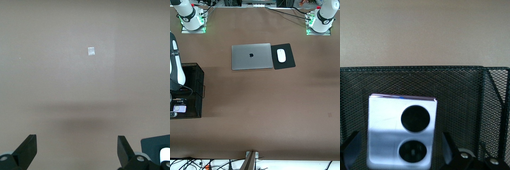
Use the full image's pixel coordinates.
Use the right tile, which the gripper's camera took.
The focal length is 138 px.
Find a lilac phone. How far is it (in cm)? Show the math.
Location: (400, 132)
Endpoints: (367, 131), (434, 133)
Span in the image = √((434 − 367)² + (133 − 131)²) = 67 px
True span ≈ 7.3 cm
Depth = focal length × true span ÷ span in the image = 138 × 7.3 ÷ 67 = 15.0 cm
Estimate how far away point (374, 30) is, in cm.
21.5
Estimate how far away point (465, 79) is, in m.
0.227
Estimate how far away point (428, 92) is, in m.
0.230
